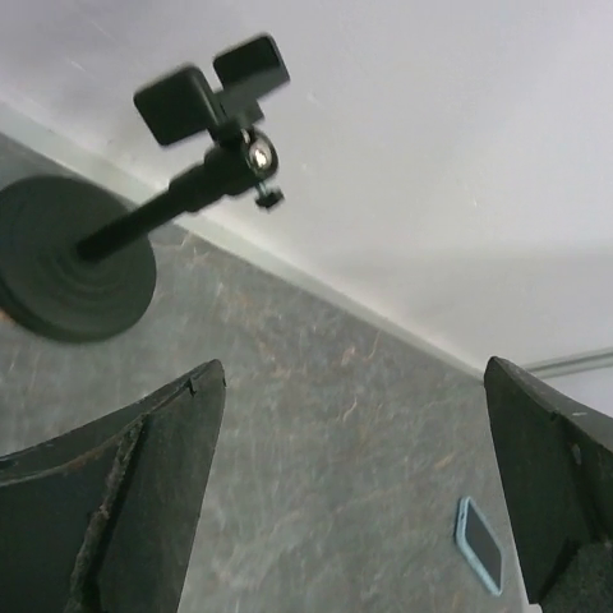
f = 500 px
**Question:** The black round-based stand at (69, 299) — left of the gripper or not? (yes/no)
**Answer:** yes

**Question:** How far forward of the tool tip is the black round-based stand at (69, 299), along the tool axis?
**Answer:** 11.9cm

